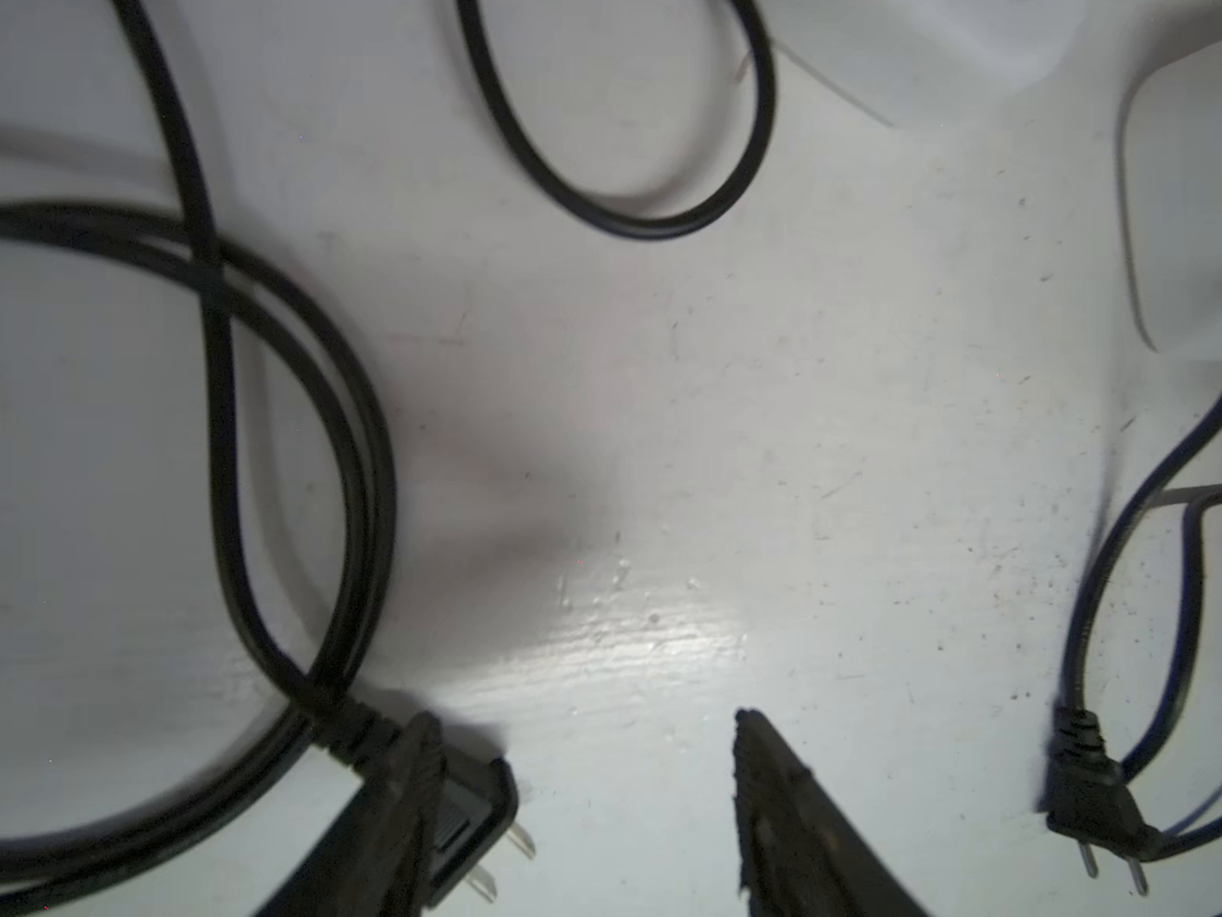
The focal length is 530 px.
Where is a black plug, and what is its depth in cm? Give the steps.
Location: (1089, 801)
Edge pixels: (1051, 829), (1127, 788)
Size in pixels = √((1127 − 1051)² + (829 − 788)²) = 86 px
Physical size ≈ 2.9 cm
Distance = focal length × physical size ÷ size in pixels = 530 × 2.9 ÷ 86 = 17.9 cm
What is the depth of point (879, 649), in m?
0.169
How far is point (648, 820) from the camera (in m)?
0.150
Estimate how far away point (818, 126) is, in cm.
14.6
